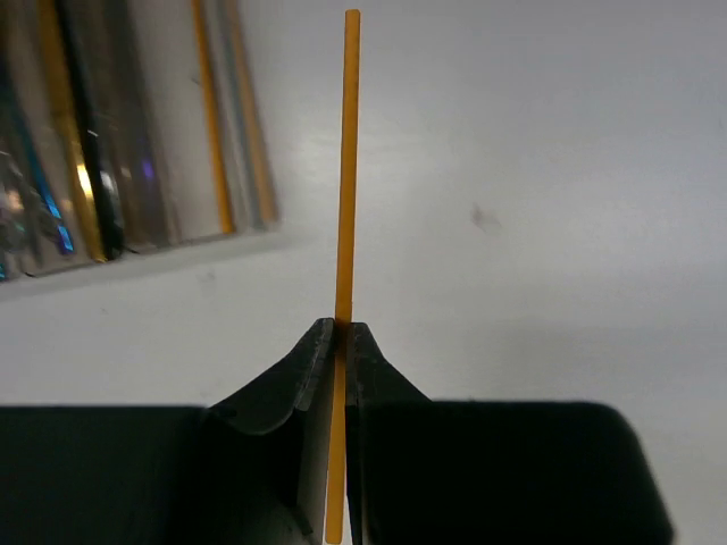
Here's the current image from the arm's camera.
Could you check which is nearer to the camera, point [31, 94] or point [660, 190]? point [660, 190]
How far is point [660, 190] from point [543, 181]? roughly 0.07 meters
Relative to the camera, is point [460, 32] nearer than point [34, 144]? yes
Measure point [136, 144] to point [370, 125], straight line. roughly 0.17 meters
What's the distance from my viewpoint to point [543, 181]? roughly 0.27 meters
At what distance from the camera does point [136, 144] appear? roughly 0.31 meters
